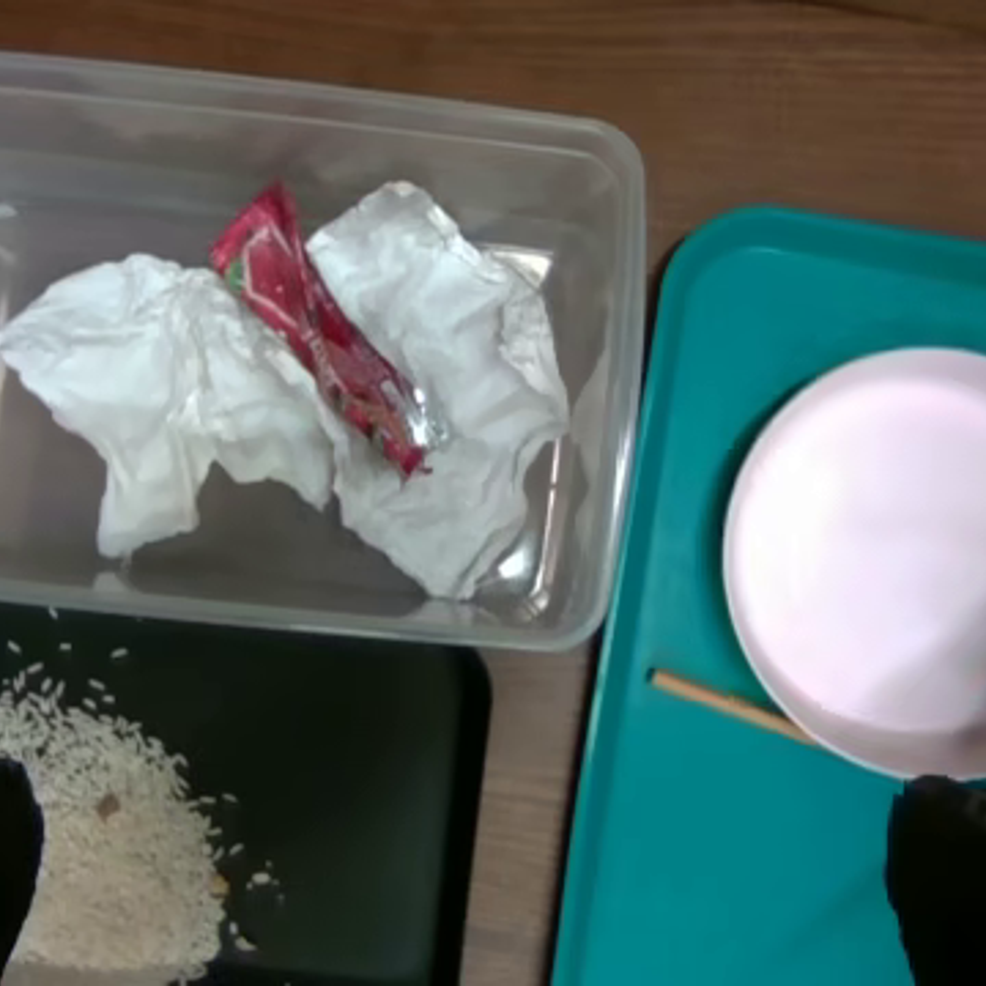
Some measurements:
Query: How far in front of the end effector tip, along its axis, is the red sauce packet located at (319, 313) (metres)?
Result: 0.288m.
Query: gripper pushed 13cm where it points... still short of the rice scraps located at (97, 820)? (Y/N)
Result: Y.
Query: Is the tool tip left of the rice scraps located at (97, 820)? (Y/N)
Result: N.
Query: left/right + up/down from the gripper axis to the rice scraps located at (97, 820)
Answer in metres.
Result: 0.161m to the left; 0.223m down.
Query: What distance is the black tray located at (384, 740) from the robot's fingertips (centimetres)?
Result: 30.8cm.
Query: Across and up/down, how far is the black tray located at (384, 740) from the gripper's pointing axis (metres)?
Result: 0.037m to the left; 0.197m down.
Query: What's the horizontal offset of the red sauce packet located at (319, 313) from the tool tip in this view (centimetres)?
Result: 6.1cm to the left.
